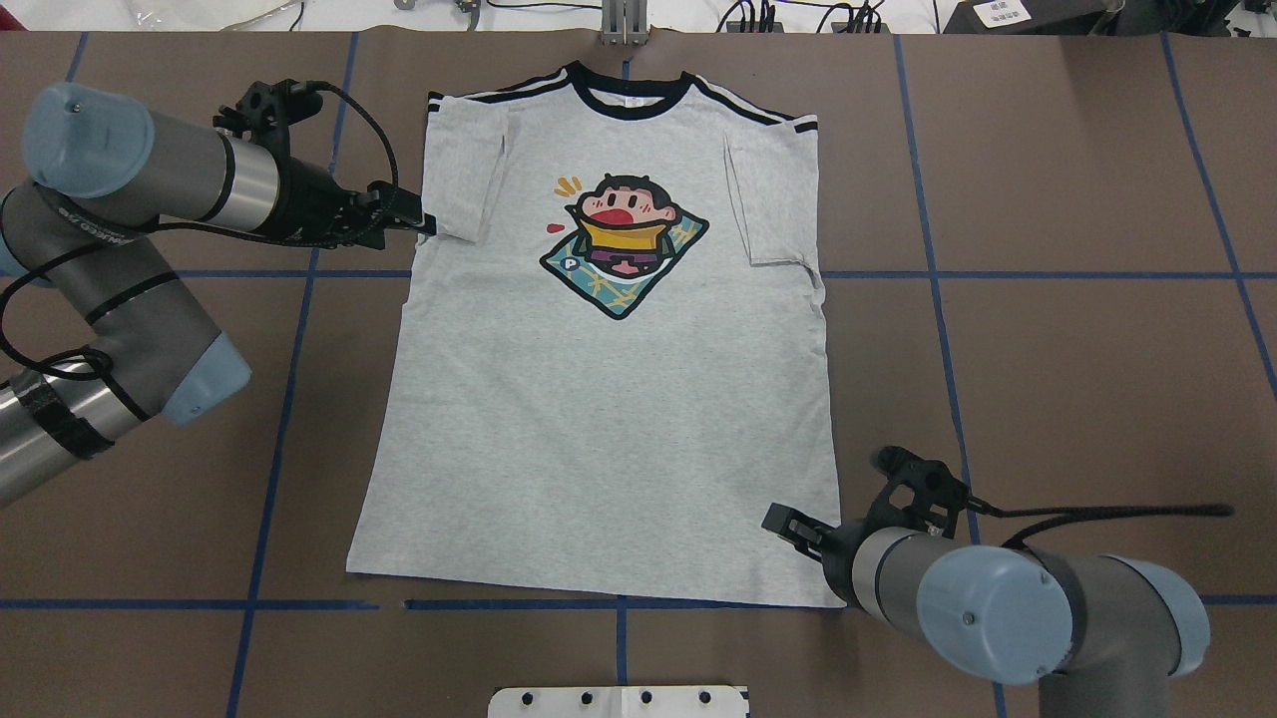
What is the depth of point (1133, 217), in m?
0.937
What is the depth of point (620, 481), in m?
0.800
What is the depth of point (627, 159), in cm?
96.5
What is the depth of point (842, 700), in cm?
73.0
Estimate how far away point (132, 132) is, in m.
0.485
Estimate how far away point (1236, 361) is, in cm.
86.7
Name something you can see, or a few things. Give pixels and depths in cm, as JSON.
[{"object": "aluminium frame post", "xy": [624, 21], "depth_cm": 98.7}]
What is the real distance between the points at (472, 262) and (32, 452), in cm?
49.0
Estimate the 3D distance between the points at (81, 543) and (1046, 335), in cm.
115.0
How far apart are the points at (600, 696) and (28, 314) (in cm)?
83.3
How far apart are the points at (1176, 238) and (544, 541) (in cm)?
91.6
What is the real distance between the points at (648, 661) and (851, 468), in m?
0.317
